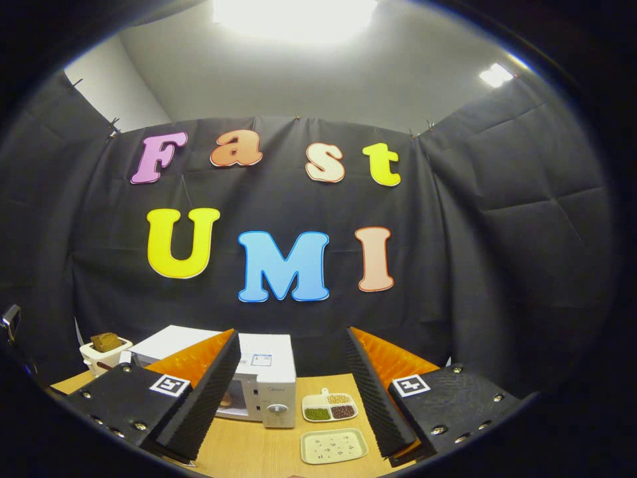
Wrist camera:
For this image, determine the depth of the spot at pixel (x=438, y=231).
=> approximately 85.8 cm
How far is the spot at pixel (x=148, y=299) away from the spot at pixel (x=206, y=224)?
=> approximately 43.0 cm
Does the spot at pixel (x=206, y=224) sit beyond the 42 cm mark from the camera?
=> yep
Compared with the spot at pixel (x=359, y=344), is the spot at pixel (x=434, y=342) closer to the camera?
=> nope
